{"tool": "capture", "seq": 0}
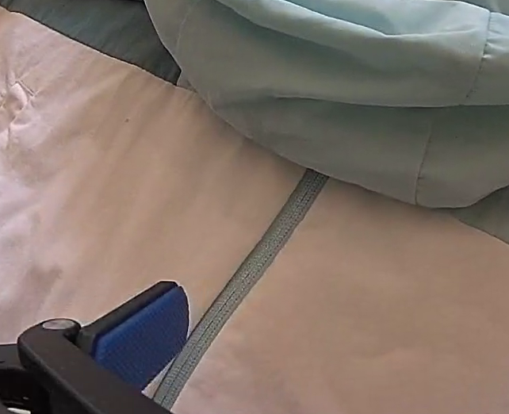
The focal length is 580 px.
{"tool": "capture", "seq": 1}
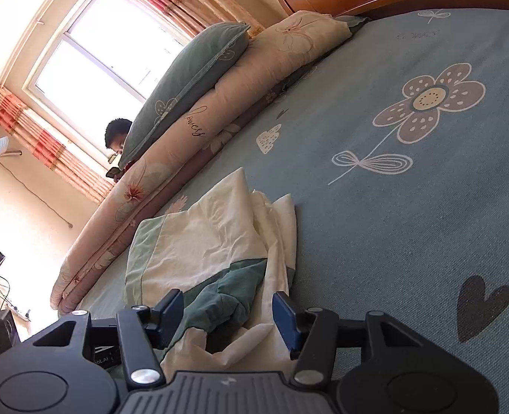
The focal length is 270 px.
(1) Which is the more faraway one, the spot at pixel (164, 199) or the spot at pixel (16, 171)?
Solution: The spot at pixel (16, 171)
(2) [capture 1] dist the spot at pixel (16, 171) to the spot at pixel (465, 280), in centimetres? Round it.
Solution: 328 centimeters
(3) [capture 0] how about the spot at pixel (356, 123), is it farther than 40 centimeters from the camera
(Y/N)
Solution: N
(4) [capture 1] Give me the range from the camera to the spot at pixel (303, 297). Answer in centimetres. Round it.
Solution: 22 centimeters
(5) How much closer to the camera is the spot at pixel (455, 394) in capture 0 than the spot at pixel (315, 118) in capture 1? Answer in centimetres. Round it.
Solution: 31 centimeters
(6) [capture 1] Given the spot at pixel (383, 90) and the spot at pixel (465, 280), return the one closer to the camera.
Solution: The spot at pixel (465, 280)
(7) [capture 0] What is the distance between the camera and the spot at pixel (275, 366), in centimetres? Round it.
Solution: 19 centimeters
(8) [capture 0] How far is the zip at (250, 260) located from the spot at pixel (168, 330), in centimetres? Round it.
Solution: 7 centimeters
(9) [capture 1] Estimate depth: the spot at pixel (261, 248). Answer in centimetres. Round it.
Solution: 25 centimeters
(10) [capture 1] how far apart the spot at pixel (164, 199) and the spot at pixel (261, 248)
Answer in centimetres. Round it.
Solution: 79 centimeters
